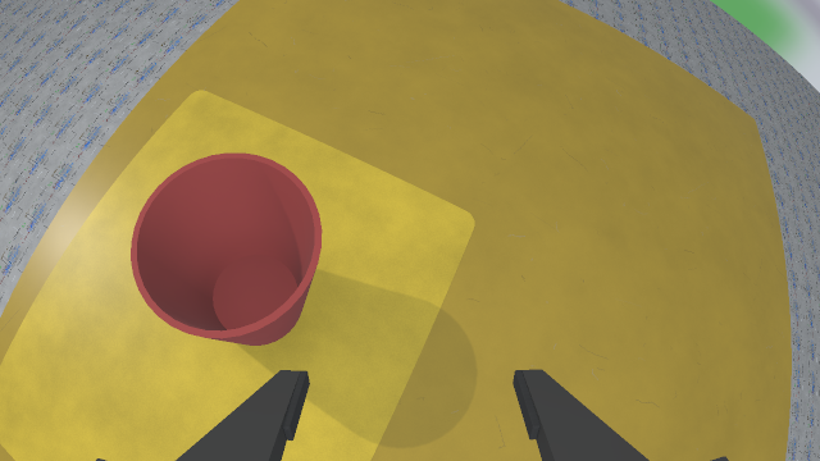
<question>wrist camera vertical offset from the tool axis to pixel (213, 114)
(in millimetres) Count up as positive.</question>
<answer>+55</answer>
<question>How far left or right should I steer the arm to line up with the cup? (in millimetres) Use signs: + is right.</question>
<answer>-107</answer>
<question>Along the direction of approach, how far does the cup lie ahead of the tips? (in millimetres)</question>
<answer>129</answer>
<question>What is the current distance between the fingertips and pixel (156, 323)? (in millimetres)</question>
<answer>195</answer>
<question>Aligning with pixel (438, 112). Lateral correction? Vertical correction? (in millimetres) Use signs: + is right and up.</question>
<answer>(+23, +47)</answer>
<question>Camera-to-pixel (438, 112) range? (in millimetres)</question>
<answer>329</answer>
